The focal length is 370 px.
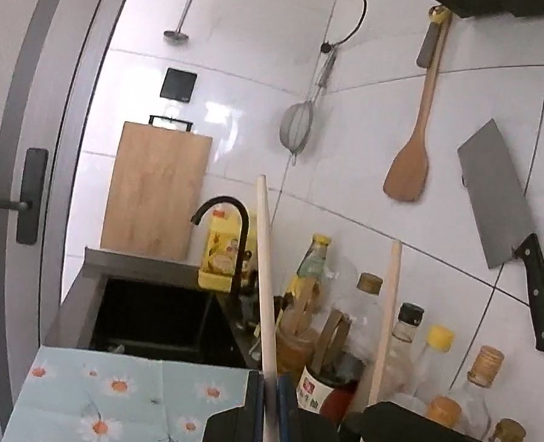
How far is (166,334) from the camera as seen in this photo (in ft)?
3.296

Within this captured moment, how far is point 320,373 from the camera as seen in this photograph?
0.505 metres

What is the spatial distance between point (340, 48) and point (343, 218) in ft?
1.681

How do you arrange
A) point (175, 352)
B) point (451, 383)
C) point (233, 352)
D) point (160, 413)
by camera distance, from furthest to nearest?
point (175, 352) > point (233, 352) > point (160, 413) > point (451, 383)

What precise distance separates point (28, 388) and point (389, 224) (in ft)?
2.055

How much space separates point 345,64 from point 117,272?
819mm

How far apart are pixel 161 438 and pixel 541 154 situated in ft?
1.956

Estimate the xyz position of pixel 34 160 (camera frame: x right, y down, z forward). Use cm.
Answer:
(-66.4, -20.2, 89.9)

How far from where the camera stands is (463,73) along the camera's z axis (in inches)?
19.70

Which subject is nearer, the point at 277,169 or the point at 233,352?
the point at 233,352

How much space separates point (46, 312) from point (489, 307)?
45.37 inches

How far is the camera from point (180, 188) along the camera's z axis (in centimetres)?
102.3

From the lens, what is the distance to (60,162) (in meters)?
0.932

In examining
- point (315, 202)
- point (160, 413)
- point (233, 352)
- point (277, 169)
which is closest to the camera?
point (160, 413)

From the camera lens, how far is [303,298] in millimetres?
597

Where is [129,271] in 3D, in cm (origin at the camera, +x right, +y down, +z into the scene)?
(-40.0, 13.1, 99.1)

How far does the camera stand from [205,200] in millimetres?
1069

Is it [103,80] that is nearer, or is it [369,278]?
[369,278]

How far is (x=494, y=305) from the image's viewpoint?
378 mm

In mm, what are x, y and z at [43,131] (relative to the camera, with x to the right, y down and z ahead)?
(-639, -284, 903)

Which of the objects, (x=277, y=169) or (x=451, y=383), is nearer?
(x=451, y=383)

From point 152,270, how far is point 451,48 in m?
0.912

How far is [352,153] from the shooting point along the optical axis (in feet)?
2.549
